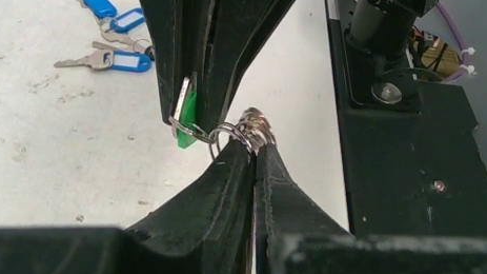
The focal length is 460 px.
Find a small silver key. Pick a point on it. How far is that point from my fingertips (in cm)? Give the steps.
Where the fingertips would meet: at (254, 150), depth ≈ 14.9 cm
Small silver key: at (100, 60), depth ≈ 42.2 cm
Ahead = object depth − fingertip depth = 42.2 − 14.9 = 27.3 cm
Right of the fingertips ≈ -15.2 cm
Down from the fingertips ≈ -5.2 cm
Straight-line distance = √(ahead² + right² + down²) = √(27.3² + (-15.2)² + (-5.2)²) = 31.7 cm
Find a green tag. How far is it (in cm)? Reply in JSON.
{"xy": [187, 114], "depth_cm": 16.1}
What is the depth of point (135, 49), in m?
0.44
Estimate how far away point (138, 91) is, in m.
0.41
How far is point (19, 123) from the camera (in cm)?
36.4
